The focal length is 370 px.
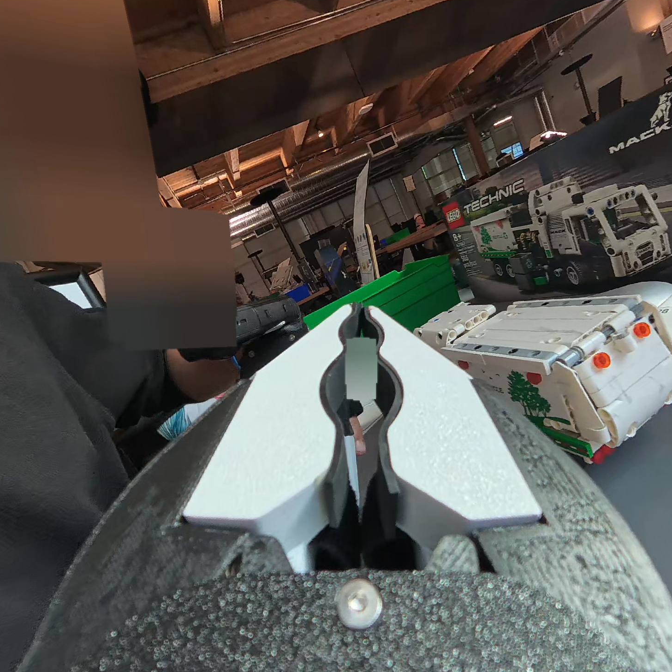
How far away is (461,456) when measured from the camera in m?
0.072

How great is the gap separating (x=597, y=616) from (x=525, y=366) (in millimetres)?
162

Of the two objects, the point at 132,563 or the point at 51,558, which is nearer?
the point at 132,563

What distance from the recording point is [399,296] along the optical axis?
663 mm

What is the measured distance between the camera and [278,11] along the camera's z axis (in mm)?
3868

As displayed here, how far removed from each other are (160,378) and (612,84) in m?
5.704

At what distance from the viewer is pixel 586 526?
5.8 cm

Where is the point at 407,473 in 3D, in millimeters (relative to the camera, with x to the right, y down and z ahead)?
(14, 27, 70)

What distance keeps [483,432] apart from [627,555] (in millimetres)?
31

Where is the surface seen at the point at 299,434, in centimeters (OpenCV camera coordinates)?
(-0.7, 2.2, 8.0)

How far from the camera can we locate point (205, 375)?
44.8 centimetres

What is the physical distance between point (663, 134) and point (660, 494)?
334mm

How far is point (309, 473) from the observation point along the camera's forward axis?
7.1 cm

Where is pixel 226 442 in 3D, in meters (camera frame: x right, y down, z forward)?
(-0.023, 0.023, 0.080)

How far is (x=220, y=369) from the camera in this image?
437mm

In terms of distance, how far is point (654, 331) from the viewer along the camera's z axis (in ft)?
0.601

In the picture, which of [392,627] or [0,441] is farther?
[0,441]

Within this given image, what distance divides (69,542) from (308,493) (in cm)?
27.0

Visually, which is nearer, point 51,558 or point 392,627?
point 392,627

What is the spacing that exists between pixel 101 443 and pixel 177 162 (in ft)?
14.099

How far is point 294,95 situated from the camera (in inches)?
159.70
